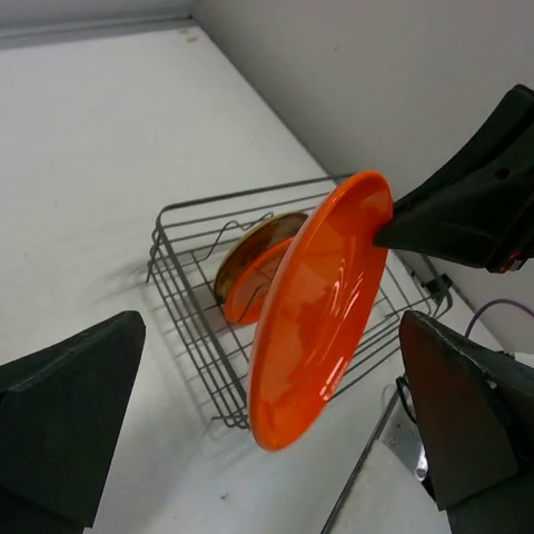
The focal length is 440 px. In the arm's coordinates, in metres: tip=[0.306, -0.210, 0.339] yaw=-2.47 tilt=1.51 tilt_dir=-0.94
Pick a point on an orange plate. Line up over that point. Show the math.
Orange plate: at (318, 305)
Spot straight below the gripper: (78, 474)
Gap right in the picture ≈ 0.067 m
Gap up in the picture ≈ 0.057 m
Picture right, in the arm's axes = (cos(yaw), sin(yaw)) = (cos(-2.47), sin(-2.47)) = (-0.783, -0.622)
Picture up, in the arm's axes = (-sin(yaw), cos(yaw)) = (0.622, -0.783)
Move = gap right × picture right + gap up × picture up = 0.067 × (-0.783, -0.622) + 0.057 × (0.622, -0.783) = (-0.017, -0.086) m
Goal = tip + move = (0.306, -0.210) + (-0.017, -0.086) = (0.289, -0.296) m
Distance to move = √((-0.017)² + (-0.086)²) = 0.088 m
Lined up before the move (within 0.02 m)? 0.088 ≥ 0.02, so no
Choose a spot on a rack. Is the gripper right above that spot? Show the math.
Rack: at (195, 233)
Spot straight below the gripper: (78, 474)
Gap right in the picture ≈ 0.067 m
Gap up in the picture ≈ 0.300 m
Picture right, in the arm's axes = (cos(yaw), sin(yaw)) = (cos(-2.47), sin(-2.47)) = (-0.783, -0.622)
Picture up, in the arm's axes = (-sin(yaw), cos(yaw)) = (0.622, -0.783)
Move = gap right × picture right + gap up × picture up = 0.067 × (-0.783, -0.622) + 0.300 × (0.622, -0.783) = (0.134, -0.277) m
Goal = tip + move = (0.306, -0.210) + (0.134, -0.277) = (0.440, -0.487) m
Distance to move = √(0.134² + (-0.277)²) = 0.308 m
Lined up (within 0.02 m)? 0.308 ≥ 0.02, so no
